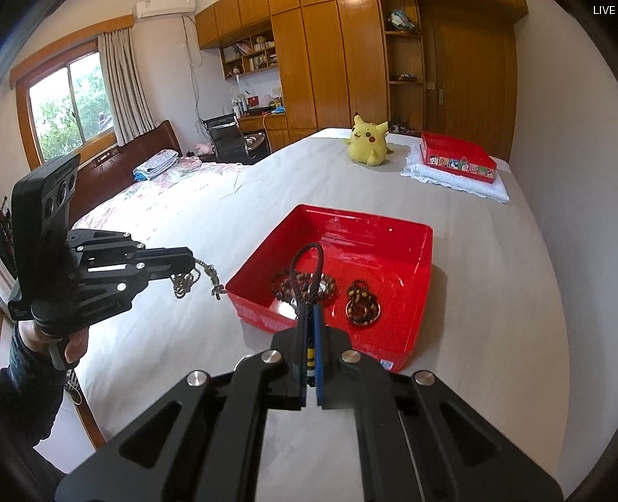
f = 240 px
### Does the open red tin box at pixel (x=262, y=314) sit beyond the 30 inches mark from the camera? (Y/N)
N

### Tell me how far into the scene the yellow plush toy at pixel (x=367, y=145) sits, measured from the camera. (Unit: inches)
26

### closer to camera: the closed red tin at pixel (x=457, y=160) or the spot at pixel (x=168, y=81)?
closed red tin at pixel (x=457, y=160)

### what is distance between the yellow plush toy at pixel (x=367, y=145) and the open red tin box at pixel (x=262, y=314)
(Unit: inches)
24

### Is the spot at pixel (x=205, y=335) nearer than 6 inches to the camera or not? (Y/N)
N

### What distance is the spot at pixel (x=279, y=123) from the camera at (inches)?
92

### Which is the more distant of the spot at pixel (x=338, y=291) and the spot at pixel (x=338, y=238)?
spot at pixel (x=338, y=238)

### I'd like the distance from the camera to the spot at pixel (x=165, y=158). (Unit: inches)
74

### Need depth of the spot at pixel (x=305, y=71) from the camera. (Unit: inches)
71

